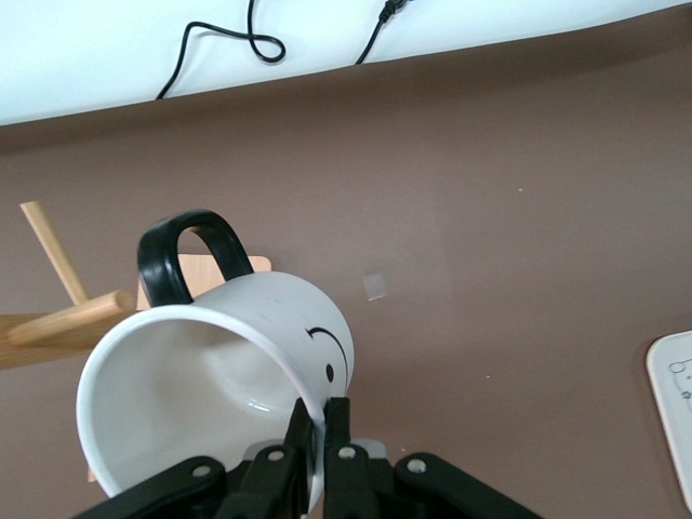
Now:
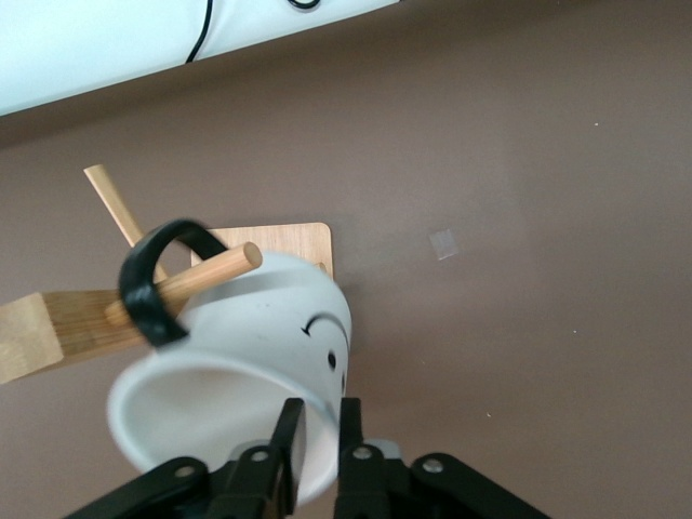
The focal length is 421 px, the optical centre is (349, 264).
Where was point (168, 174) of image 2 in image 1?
[127, 199]
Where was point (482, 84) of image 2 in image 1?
[422, 145]
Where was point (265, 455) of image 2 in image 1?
on the gripper
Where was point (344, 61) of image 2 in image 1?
[300, 111]
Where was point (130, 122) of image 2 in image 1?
[97, 148]
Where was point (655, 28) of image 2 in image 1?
[575, 112]
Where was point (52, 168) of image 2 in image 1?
[17, 182]
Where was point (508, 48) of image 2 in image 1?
[448, 115]
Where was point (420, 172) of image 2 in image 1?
[359, 218]
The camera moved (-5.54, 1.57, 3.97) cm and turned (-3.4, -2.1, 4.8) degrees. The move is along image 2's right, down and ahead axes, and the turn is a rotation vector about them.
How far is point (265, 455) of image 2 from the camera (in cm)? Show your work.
Match in image 1: it moves with the camera, so can't triangulate
Estimated depth ≈ 11.7 cm
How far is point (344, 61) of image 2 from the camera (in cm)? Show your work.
Match in image 1: (300, 111)
Lens distortion: small
With the camera's turn undone = (300, 111) rotated by (3.4, 2.1, -4.8) degrees = (301, 87)
Disparity in x = 301 - 344 = -43 px
Pixels from centre = 301 - 349 = -48 px
Depth = (focal length · move right - pixels from centre · move ahead) / disparity = (421 · (-5.54) - (-48) · 3.97) / (-43) = (-2332.34 - (-190.56)) / (-43) = -2141.78 / (-43) = 49.8 cm
